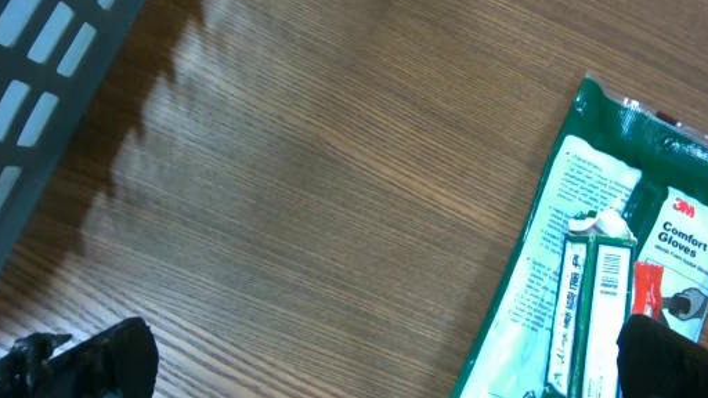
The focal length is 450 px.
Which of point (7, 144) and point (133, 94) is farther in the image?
point (133, 94)

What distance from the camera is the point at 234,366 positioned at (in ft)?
0.865

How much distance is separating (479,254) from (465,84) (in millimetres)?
105

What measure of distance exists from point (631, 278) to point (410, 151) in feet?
0.464

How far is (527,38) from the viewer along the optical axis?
0.275 metres

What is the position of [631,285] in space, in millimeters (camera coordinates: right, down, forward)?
(149, 47, 231)

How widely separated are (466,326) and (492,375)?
30 millimetres

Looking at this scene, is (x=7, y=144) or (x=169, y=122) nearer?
(x=7, y=144)

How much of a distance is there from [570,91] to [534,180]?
63 mm

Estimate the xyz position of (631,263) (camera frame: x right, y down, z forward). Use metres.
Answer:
(0.149, 0.035, 0.230)

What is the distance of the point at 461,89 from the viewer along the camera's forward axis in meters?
0.273

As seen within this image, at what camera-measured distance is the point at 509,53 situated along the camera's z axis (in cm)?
27.5

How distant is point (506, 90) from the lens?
0.273m

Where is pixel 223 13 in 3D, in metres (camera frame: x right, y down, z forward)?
(-0.078, -0.112, 0.273)

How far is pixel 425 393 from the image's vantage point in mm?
264

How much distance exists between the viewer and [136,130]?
0.269m

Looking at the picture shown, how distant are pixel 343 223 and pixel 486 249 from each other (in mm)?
88

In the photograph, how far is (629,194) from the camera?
258mm

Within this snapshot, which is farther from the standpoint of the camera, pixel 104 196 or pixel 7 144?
pixel 104 196

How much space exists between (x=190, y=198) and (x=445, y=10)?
0.193 meters

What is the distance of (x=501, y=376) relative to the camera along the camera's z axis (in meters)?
0.250
